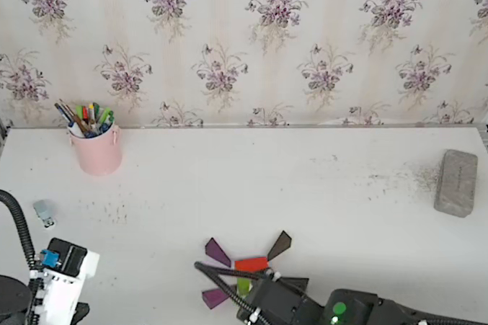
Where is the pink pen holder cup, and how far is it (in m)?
(97, 161), 1.129 m
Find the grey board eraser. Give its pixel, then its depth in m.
(457, 175), 1.104 m
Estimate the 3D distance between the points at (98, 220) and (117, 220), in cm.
3.7
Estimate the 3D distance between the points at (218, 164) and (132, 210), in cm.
21.1
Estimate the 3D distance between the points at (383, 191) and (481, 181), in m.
0.219
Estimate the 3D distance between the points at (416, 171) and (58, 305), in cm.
87.0
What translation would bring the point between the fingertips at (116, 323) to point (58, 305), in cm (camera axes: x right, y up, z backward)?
-3.6, 4.4, 9.6
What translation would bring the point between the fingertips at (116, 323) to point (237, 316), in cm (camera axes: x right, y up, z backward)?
14.1, 0.1, -2.4
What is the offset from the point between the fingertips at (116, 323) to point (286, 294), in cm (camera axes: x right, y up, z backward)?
19.9, 3.2, -0.8
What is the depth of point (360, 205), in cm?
109.5
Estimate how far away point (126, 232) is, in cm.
106.0
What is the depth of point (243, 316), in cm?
62.4
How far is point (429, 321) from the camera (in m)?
0.520
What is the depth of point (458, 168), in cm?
111.8
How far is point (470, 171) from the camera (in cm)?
111.5
